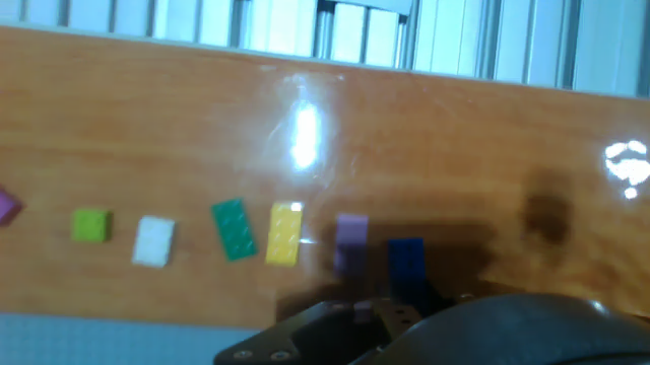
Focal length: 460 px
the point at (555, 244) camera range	258 millimetres.
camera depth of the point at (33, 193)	244 millimetres.
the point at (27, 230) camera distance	245 millimetres.
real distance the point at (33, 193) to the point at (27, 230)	20 millimetres.
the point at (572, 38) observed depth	259 millimetres.
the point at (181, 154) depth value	247 millimetres.
